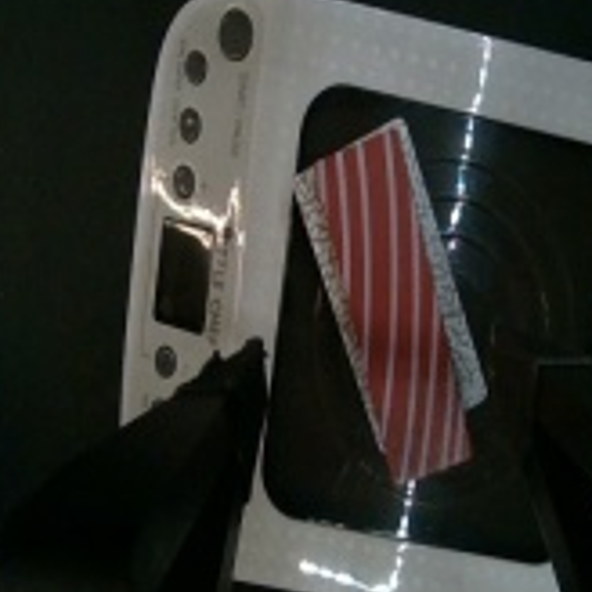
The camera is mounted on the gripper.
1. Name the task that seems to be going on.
Picking up or placing an item
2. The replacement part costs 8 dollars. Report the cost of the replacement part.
The replacement part costs 8 dollars.
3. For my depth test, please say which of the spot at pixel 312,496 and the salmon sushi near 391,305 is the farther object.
the spot at pixel 312,496
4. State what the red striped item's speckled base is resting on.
It is resting on the black surface of a white-framed appliance with buttons.
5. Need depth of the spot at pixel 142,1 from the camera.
20.0 centimetres
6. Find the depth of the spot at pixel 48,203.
20.7 centimetres
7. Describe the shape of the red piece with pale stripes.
A long, flat rectangle
